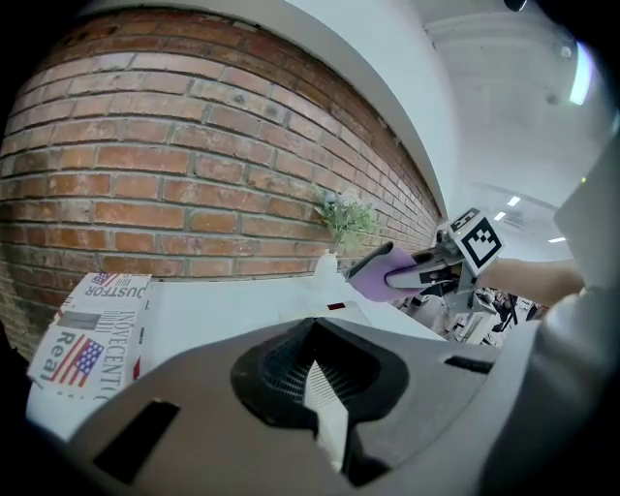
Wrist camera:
> what depth is the cloth near <379, 275> at
Answer in inches. Round it.
10 inches.
> If you measured from the camera, would point <256, 162> or the phone near <335, 305> be closer?
The phone near <335, 305>.
> What's the distance from my viewpoint to point <430, 224> in inches? Round it.
57 inches.
